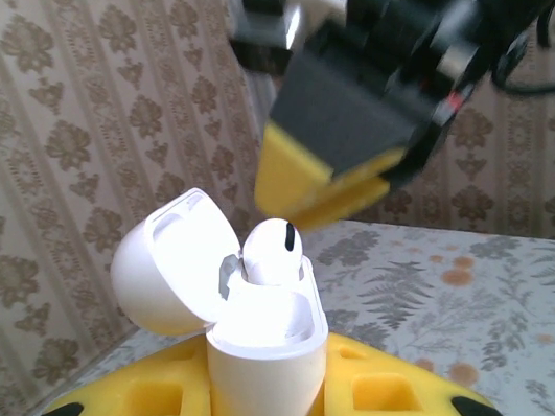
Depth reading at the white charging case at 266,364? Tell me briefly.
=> Close to 6.2cm.
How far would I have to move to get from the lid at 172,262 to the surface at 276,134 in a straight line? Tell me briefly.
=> Approximately 10.5cm.
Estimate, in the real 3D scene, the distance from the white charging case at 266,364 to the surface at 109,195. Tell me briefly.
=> Around 61.3cm.
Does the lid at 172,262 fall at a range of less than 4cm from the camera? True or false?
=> False.
